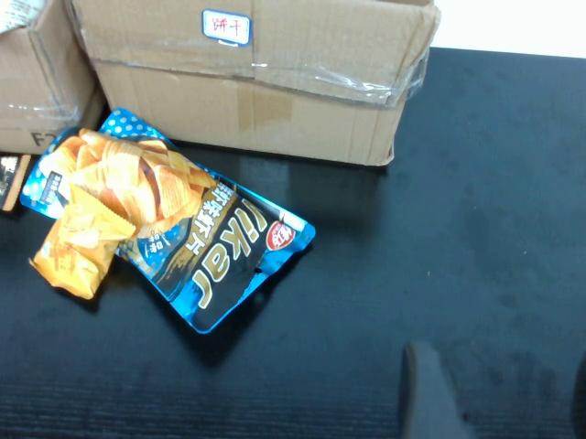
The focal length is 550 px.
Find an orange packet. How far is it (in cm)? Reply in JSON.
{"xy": [74, 258], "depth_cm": 46.6}
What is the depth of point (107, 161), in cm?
48.4
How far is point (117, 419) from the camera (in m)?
0.423
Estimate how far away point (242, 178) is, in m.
0.553
